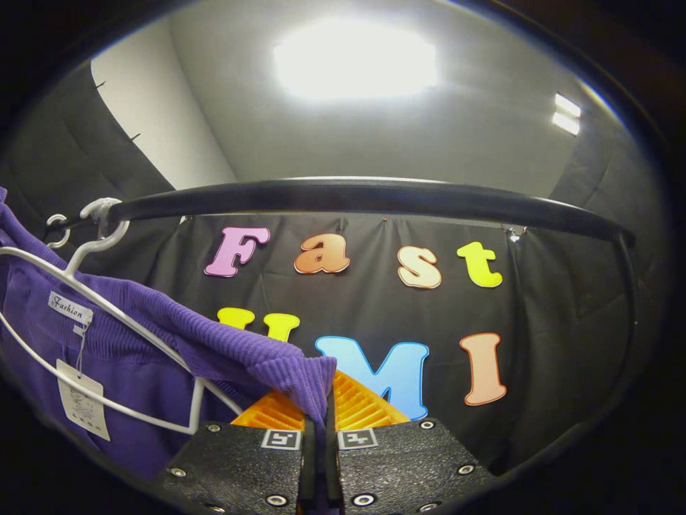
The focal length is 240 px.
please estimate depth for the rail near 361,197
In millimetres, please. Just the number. 91
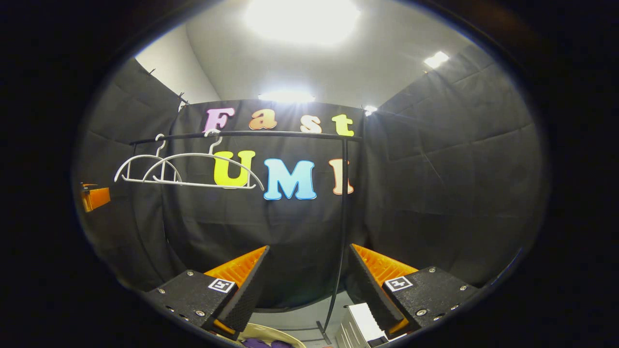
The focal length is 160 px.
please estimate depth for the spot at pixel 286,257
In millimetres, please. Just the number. 852
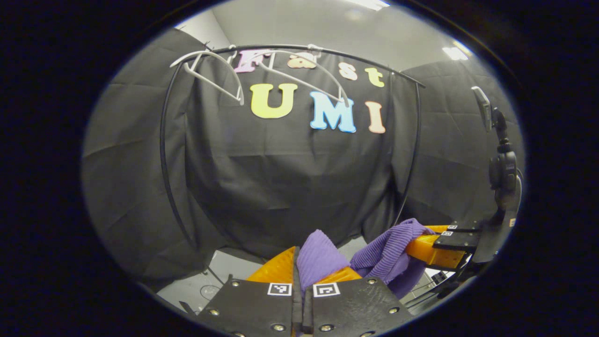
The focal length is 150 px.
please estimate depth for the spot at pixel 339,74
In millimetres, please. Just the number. 817
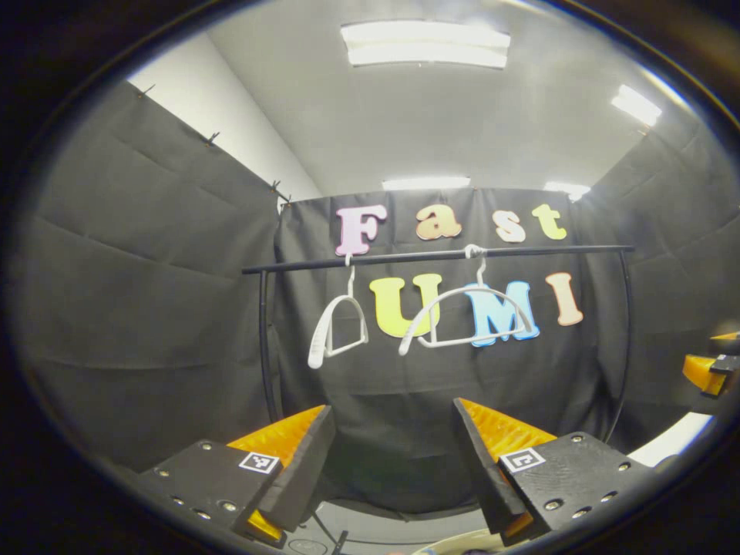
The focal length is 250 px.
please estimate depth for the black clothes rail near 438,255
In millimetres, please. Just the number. 453
